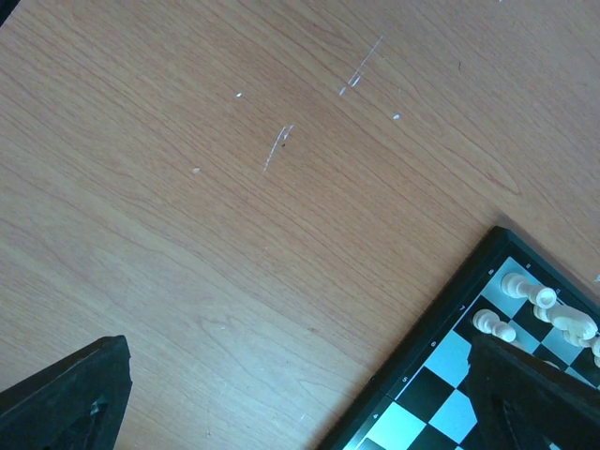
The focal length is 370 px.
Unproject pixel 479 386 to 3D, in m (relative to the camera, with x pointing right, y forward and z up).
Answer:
(0.045, 0.089, -0.039)

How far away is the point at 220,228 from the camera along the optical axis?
23.9 centimetres

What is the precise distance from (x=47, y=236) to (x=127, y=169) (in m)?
0.066

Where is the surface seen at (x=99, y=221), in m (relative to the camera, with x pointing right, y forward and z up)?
(-0.124, 0.229, 0.003)

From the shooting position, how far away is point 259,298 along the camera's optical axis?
249 mm

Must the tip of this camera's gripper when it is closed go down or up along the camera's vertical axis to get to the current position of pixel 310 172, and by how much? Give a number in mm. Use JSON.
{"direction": "up", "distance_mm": 70}

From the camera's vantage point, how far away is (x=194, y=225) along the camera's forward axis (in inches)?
9.33

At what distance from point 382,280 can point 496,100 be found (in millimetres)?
147

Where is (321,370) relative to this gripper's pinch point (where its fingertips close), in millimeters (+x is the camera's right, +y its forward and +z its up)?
(17, 166, -68)

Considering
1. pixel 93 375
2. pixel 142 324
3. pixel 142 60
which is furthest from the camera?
pixel 142 324

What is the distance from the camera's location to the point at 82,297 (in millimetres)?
234

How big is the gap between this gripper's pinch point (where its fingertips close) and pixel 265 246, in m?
0.152

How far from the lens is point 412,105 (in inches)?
9.59

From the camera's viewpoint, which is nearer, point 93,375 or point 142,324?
point 93,375

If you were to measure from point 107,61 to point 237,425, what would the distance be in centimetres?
25.4

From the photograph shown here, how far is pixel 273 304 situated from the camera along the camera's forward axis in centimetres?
25.0

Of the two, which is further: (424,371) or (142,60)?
(424,371)

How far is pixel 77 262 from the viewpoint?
0.231 meters

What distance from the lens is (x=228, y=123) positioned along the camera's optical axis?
231 millimetres

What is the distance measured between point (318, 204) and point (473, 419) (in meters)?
0.193

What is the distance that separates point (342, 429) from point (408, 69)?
0.828 ft

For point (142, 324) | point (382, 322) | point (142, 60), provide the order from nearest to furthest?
point (142, 60) < point (142, 324) < point (382, 322)

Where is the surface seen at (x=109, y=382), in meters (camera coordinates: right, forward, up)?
(-0.044, 0.085, -0.037)

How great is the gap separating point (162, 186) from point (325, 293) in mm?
129

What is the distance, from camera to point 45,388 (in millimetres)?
65

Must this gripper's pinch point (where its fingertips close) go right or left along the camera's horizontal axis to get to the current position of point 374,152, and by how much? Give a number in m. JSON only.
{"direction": "right", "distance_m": 0.051}

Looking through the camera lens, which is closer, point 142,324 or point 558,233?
point 142,324
